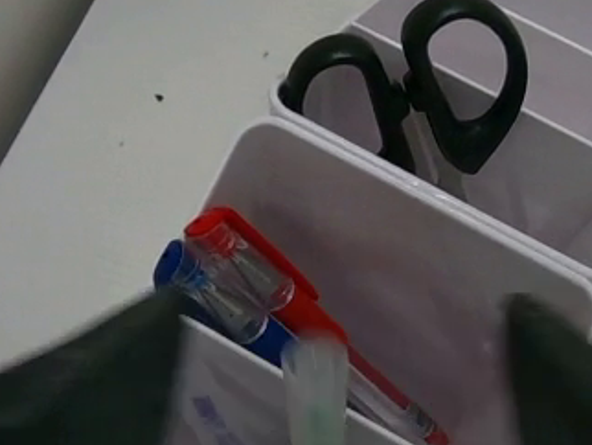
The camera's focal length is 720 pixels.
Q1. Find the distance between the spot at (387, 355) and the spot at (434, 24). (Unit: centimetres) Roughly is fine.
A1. approximately 10 cm

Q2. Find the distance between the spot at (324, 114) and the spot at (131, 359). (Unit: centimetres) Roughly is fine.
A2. approximately 9 cm

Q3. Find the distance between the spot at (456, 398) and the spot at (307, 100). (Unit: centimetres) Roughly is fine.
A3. approximately 11 cm

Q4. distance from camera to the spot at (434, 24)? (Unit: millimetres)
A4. approximately 166 mm

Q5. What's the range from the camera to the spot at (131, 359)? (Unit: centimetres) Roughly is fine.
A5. approximately 12 cm

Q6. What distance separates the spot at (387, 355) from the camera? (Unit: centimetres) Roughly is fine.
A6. approximately 22 cm

